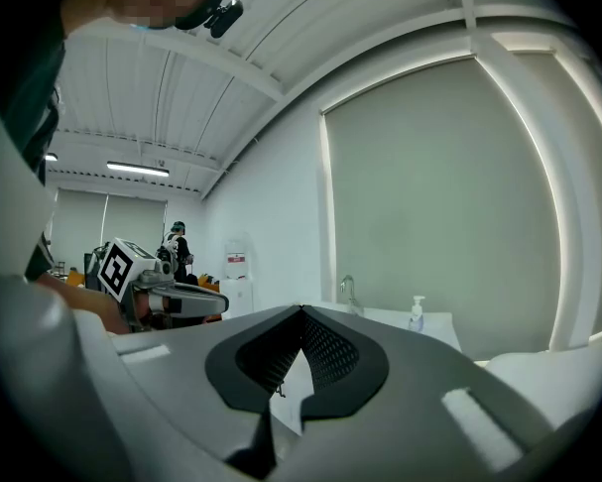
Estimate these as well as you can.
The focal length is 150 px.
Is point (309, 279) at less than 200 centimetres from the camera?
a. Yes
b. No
a. Yes
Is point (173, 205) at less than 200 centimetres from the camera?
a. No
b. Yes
a. No
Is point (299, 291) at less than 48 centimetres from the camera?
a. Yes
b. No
b. No
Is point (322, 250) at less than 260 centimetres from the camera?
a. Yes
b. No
a. Yes
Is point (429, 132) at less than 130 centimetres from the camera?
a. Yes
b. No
a. Yes
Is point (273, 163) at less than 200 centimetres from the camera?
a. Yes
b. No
a. Yes
